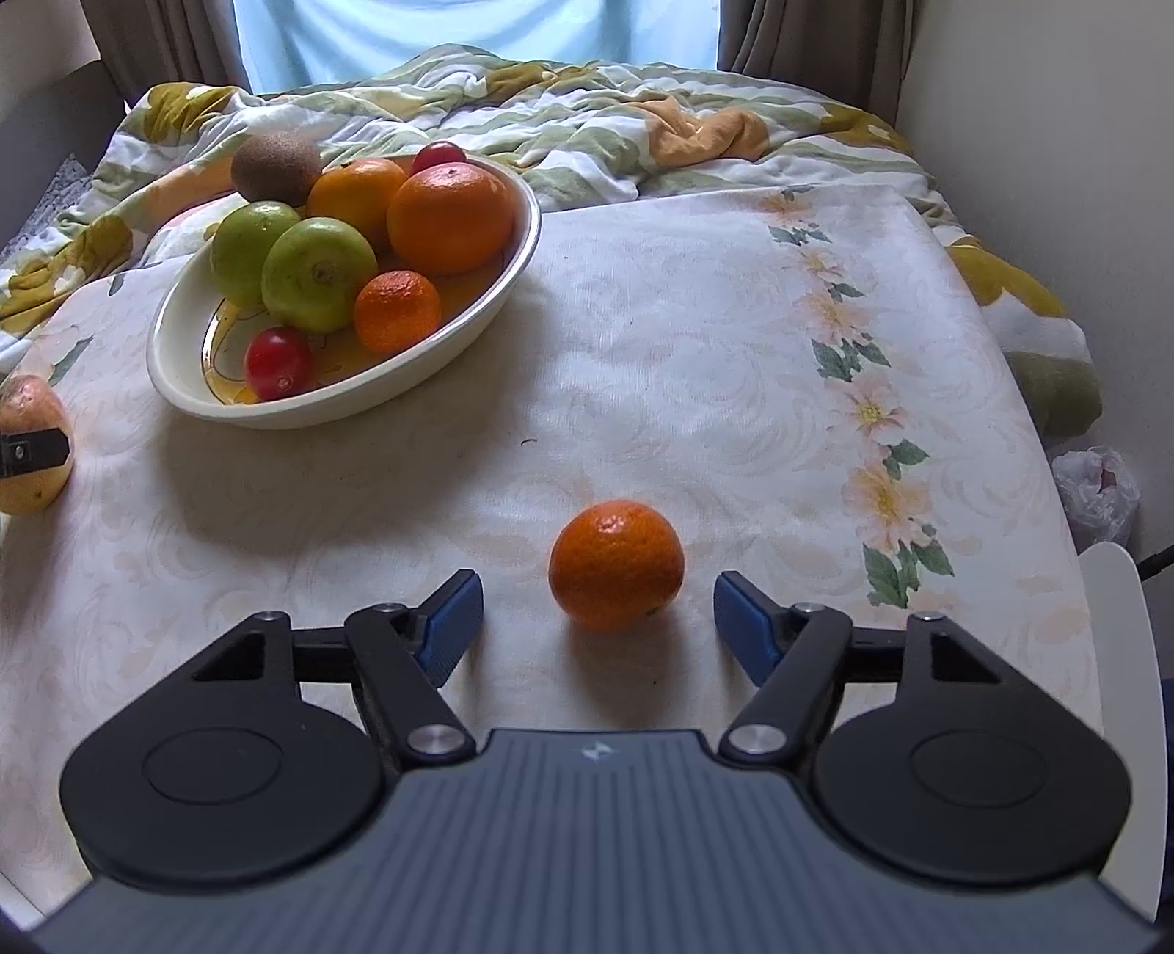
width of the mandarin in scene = 3.7 cm
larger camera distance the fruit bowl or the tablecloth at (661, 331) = the tablecloth
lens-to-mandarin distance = 13.7 cm
